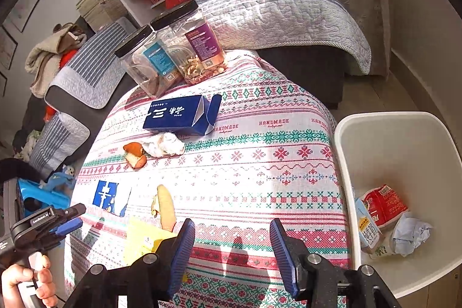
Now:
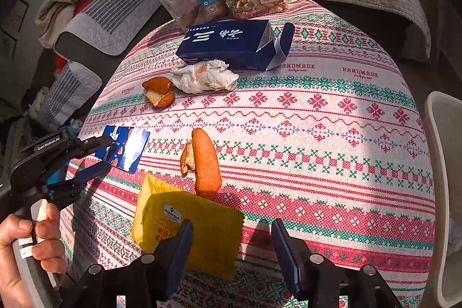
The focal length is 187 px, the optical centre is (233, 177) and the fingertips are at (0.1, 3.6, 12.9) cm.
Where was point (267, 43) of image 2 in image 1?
[199, 117]
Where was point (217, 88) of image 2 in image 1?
[172, 154]
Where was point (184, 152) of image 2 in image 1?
[153, 201]
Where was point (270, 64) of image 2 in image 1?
[207, 129]
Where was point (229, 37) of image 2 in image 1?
[176, 114]
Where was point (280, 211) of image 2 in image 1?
[223, 236]
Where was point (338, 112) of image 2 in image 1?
[251, 161]
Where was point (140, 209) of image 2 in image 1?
[128, 240]
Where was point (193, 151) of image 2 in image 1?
[158, 200]
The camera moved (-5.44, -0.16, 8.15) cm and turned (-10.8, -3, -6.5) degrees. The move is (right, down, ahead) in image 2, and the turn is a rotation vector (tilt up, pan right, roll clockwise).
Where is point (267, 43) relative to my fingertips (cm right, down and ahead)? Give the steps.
In image 1: (199, 117)
Lens distortion: too large to triangulate
Depth by eye ≈ 14.4 cm
Right of the camera ≈ 3.2 cm
Down from the camera ≈ -12.9 cm
Offset = (right, down, depth) - fingertips = (3.2, -12.9, 14.4) - (0.1, 3.6, 12.9) = (3.1, -16.5, 1.5) cm
If I closed now, would that point be between the fingertips? no
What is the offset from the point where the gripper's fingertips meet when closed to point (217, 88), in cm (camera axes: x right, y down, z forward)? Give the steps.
In image 1: (172, 154)
Lens distortion: too large to triangulate
Depth by eye ≈ 17.9 cm
Right of the camera ≈ -1.7 cm
Down from the camera ≈ -9.3 cm
Offset = (right, down, depth) - fingertips = (-1.7, -9.3, 17.9) - (0.1, 3.6, 12.9) = (-1.8, -12.9, 5.0) cm
If I closed now, would that point be between the fingertips? no
